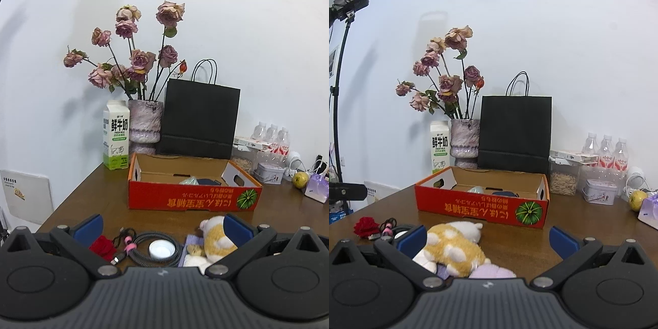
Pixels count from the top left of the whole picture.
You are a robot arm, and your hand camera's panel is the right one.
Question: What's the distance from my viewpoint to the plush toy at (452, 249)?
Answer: 9.1 inches

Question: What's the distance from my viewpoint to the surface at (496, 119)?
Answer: 25.4 inches

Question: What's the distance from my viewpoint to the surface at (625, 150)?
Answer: 22.4 inches

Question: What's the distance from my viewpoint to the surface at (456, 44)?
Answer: 18.0 inches

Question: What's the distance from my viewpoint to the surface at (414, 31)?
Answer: 31.6 inches

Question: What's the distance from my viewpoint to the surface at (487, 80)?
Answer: 28.9 inches

